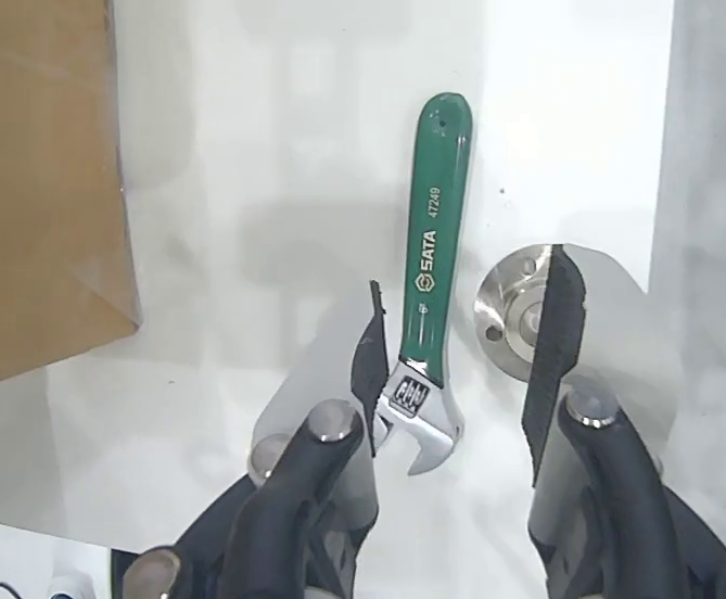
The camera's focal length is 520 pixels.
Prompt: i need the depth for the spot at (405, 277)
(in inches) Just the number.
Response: 8.3

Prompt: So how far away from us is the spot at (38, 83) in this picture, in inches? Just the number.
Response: 8.3

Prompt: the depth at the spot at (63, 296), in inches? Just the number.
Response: 8.9

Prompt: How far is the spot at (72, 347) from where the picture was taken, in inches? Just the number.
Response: 9.0

